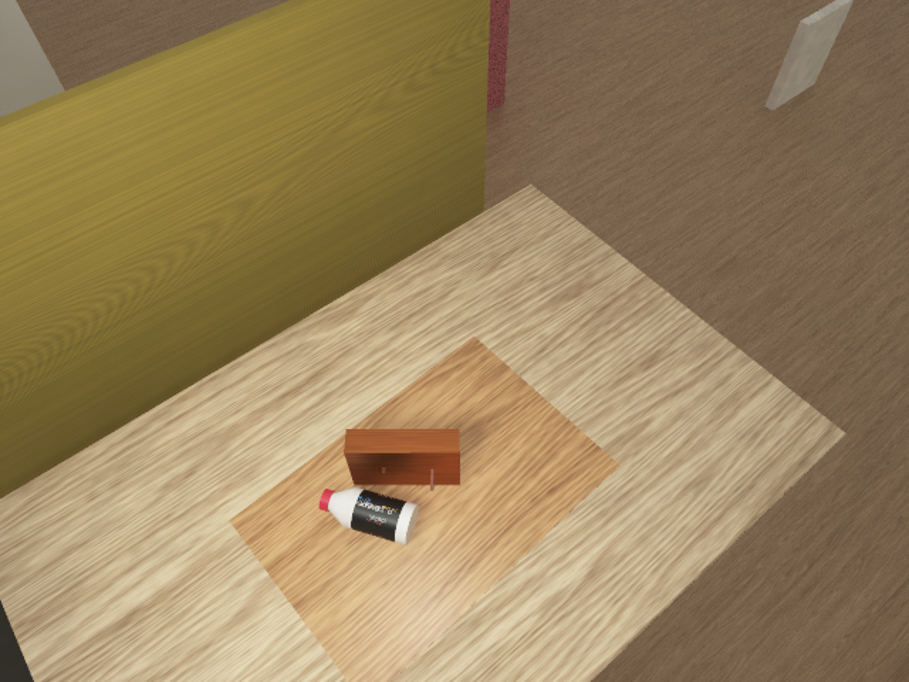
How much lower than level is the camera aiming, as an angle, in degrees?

about 55 deg

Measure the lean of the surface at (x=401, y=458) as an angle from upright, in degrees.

about 3 deg

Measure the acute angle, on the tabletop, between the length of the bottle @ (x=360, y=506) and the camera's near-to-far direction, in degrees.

about 72 deg

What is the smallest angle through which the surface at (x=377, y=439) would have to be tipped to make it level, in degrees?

about 0 deg

